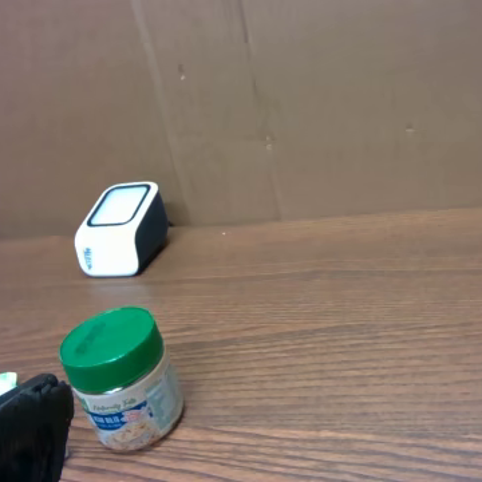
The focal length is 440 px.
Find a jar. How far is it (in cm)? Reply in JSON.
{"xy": [115, 360], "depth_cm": 27.9}
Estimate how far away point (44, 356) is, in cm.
43.4
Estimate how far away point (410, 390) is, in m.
0.326
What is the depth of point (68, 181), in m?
0.710
